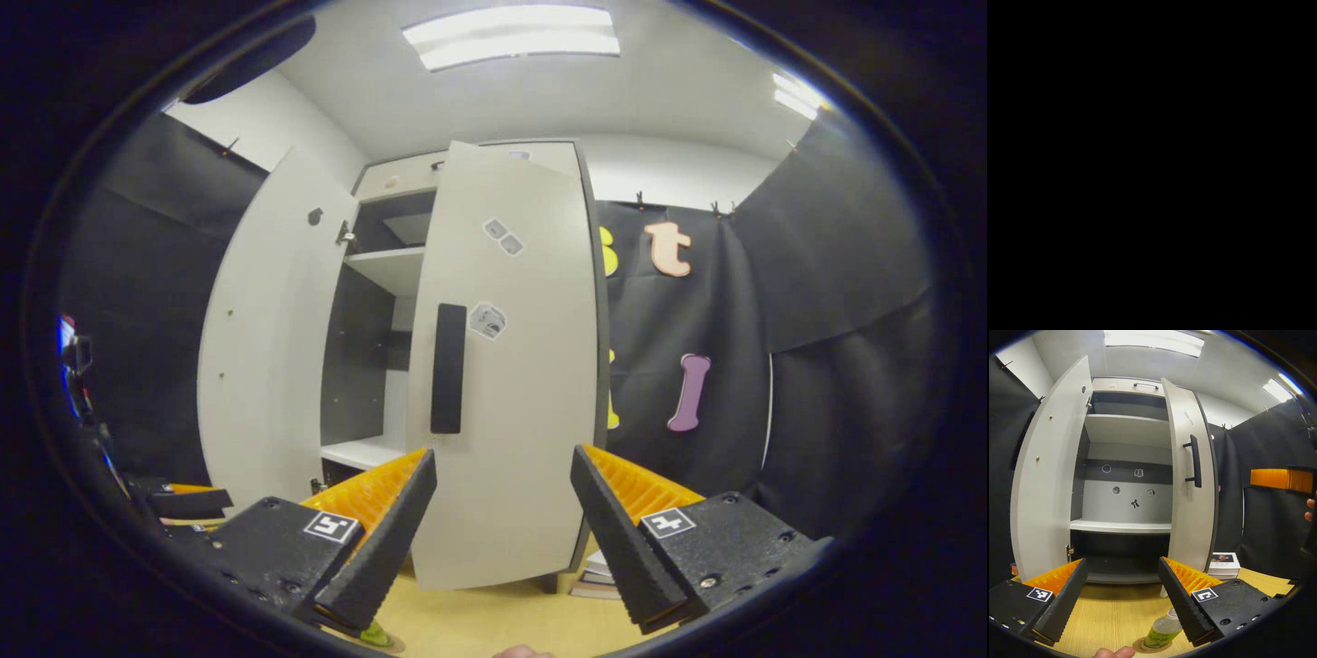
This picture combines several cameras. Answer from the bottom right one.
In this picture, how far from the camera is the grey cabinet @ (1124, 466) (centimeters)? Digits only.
67.8
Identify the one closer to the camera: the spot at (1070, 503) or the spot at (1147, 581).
spot at (1070, 503)
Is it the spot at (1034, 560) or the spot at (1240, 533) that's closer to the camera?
spot at (1034, 560)
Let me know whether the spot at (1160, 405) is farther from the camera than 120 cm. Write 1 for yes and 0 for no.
0
